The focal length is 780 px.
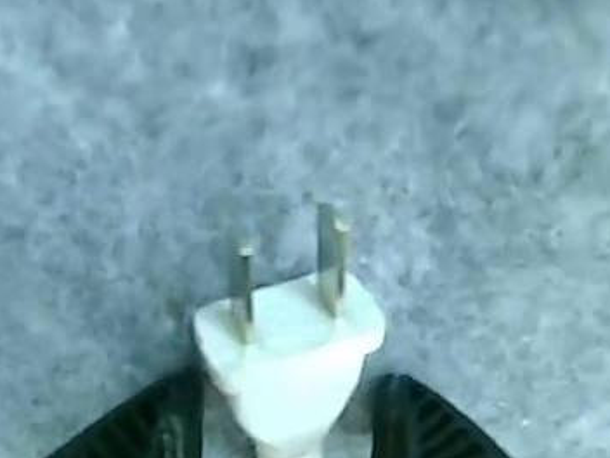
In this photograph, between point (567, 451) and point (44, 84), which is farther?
point (567, 451)

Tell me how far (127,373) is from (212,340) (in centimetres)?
1.9

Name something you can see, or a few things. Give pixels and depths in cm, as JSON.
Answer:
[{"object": "two-prong plug", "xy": [290, 349], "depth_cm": 10.2}]

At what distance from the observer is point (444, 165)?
0.342ft

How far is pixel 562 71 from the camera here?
0.100 m

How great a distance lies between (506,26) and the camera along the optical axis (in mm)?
97

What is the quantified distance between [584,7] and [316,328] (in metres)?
0.051

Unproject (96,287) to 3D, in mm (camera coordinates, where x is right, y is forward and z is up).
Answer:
(-30, 110, -8)

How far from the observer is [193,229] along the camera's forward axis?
10.7 centimetres

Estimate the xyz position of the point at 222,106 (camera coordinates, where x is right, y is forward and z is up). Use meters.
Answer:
(-0.011, 0.100, 0.016)

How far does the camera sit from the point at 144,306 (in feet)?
0.367

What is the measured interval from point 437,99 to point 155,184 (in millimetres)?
39

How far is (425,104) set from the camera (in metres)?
0.101

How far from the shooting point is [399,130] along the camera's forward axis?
0.335 feet

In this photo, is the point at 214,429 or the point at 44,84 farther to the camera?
the point at 214,429

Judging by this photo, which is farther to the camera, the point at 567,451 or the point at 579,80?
the point at 567,451

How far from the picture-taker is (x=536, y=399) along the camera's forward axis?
12.0 centimetres

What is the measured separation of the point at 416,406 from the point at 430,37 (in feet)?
0.165
